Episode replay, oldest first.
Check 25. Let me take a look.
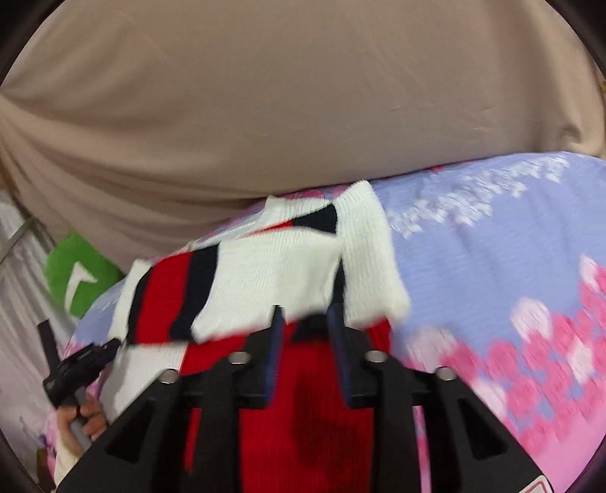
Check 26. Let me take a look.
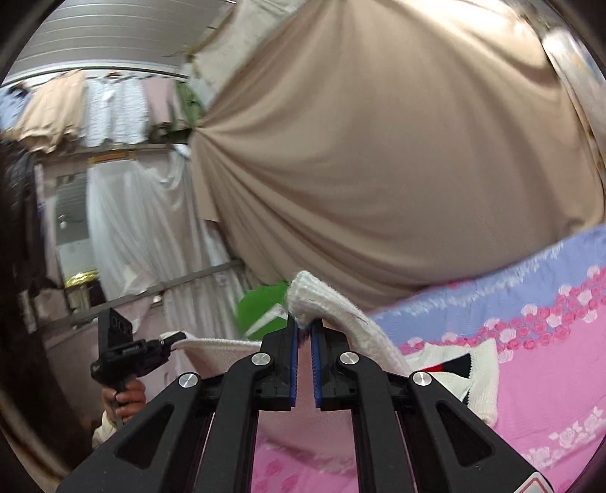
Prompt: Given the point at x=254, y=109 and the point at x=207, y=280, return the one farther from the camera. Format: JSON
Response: {"result": "point at x=207, y=280"}

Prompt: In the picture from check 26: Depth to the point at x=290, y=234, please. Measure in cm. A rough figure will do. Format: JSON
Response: {"result_cm": 95}

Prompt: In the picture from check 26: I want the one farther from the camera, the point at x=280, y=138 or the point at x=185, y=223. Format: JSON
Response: {"result": "point at x=185, y=223"}

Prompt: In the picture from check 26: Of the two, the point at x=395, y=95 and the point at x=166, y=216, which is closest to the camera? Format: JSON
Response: {"result": "point at x=395, y=95"}

